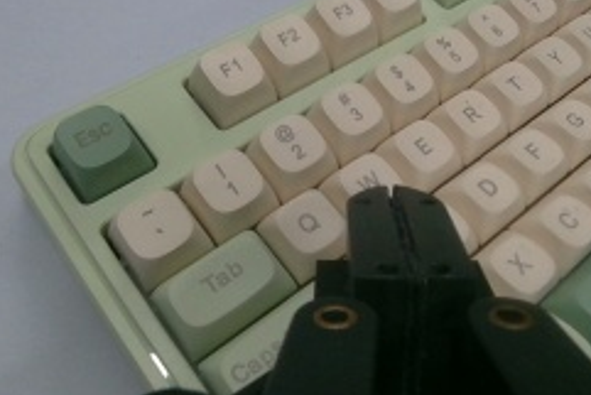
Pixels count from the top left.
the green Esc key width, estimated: 1.9 centimeters
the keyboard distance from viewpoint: 16.1 centimeters
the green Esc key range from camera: 12.2 centimeters
